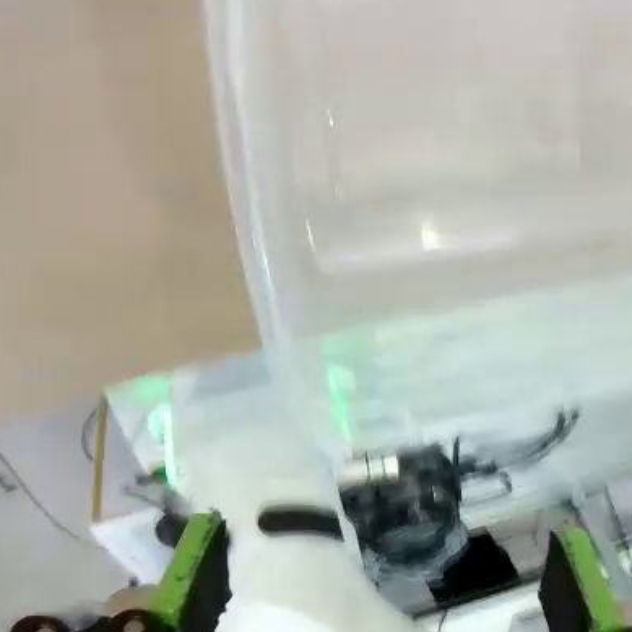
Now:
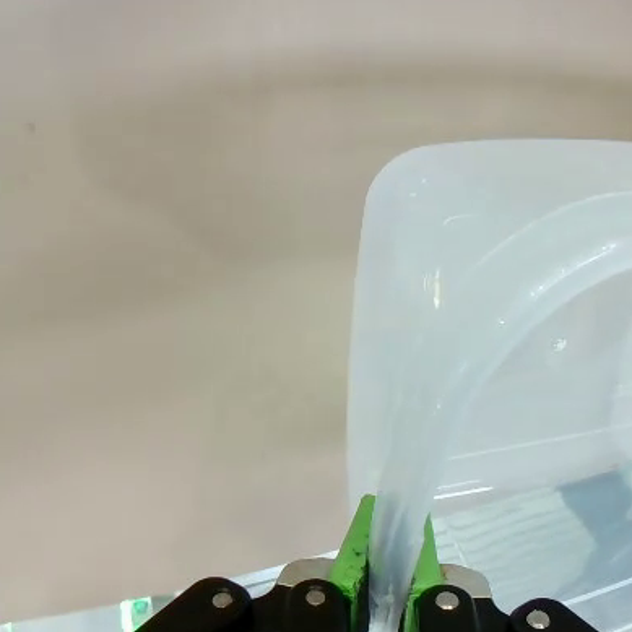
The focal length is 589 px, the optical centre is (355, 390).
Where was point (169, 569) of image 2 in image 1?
[481, 260]
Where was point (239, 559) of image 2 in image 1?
[559, 256]
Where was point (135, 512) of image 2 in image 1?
[473, 155]
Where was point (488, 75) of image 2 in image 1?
out of view
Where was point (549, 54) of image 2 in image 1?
out of view
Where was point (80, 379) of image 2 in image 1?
out of view
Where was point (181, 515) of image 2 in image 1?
[522, 171]
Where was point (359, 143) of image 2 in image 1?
out of view
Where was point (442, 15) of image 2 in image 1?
out of view
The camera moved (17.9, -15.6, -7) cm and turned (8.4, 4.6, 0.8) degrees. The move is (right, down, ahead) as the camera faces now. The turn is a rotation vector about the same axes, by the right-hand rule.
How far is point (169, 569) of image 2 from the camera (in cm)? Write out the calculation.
In image 1: (481, 260)
Lens distortion: too large to triangulate
Estimated depth ≈ 40.2 cm
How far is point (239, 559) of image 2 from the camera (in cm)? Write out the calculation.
In image 1: (559, 256)
Lens distortion: too large to triangulate
Estimated depth ≈ 41.8 cm
